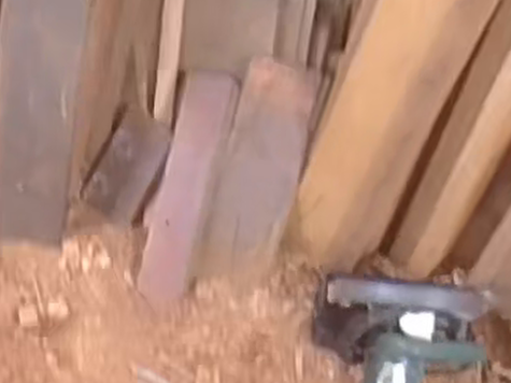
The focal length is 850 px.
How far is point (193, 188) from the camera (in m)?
1.377
